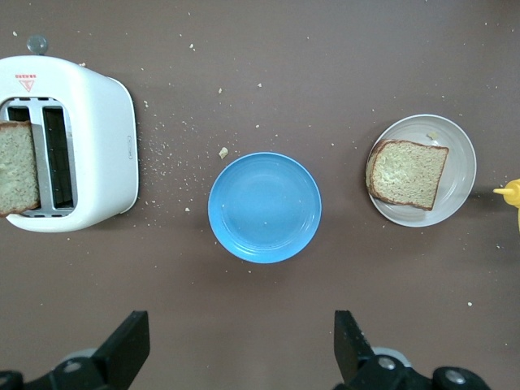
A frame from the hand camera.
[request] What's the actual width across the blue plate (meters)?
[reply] Approx. 0.20m
